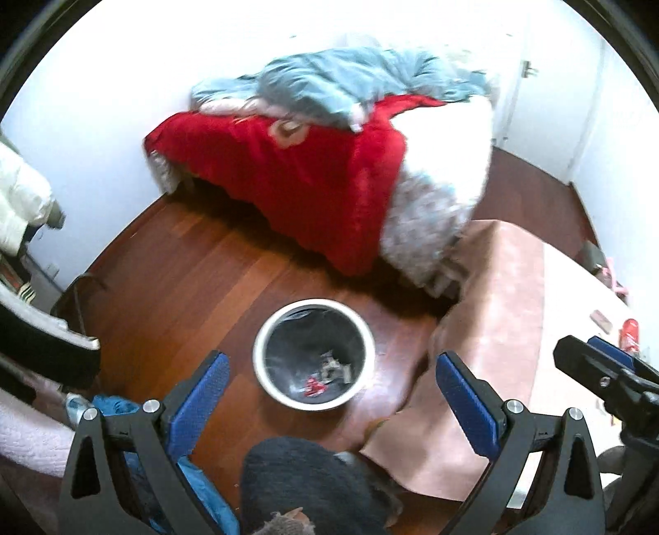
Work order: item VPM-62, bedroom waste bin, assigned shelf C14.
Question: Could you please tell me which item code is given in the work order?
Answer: The item code in the work order is VPM-62.

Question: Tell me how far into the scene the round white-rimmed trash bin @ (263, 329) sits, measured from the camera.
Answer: 54.2 centimeters.

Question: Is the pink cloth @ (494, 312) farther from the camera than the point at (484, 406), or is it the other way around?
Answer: The pink cloth @ (494, 312).

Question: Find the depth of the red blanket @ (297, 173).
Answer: 71.6 centimeters.

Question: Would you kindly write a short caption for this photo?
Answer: A wide-angle view of a bedroom with a bin on the wooden floor near the bed.

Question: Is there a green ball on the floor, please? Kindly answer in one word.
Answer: No

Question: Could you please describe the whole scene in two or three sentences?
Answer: This is a bedroom with a reddish-brown wooden floor, where a bed with red and light blue bedding stands against a white wall. A round bin with a white rim sits on the floor with some litter inside, and a pink cloth is draped over a surface to the right. Black gripper arms with blue pads are visible along the bottom of the view.

